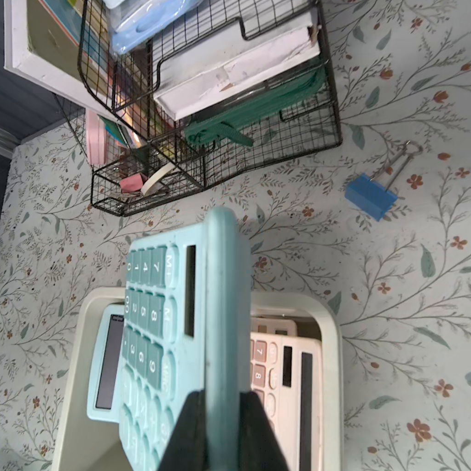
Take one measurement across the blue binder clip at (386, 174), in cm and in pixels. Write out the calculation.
Physical size ≈ 9.2 cm
Edge pixels: (360, 208), (406, 149)
Size in the image = √((406 - 360)² + (208 - 149)²) = 75 px
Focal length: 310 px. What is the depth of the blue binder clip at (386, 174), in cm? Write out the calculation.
Depth = focal length · physical size / size in the image = 310 · 9.2 / 75 = 38.0 cm
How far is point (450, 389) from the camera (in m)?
0.306
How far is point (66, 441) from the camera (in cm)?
33.5
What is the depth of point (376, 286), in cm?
35.9
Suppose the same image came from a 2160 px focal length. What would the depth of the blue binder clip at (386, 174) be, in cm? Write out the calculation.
Depth = focal length · physical size / size in the image = 2160 · 9.2 / 75 = 265.0 cm
